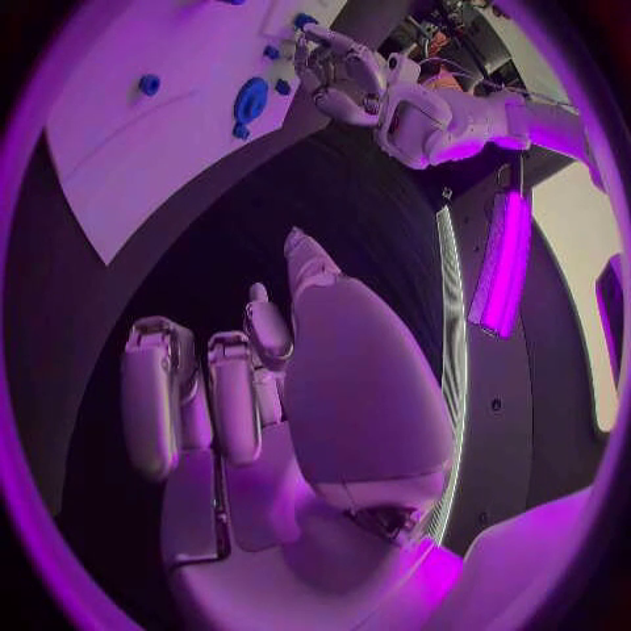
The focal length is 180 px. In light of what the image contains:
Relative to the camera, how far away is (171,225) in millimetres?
221

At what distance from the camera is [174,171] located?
0.153 meters

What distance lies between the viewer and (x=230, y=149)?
0.230m

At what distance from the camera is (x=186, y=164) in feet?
0.542

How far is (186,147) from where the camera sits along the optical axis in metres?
0.146

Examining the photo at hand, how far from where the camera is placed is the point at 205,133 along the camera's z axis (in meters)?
0.158

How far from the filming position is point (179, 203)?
21.0cm

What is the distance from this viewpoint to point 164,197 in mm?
166
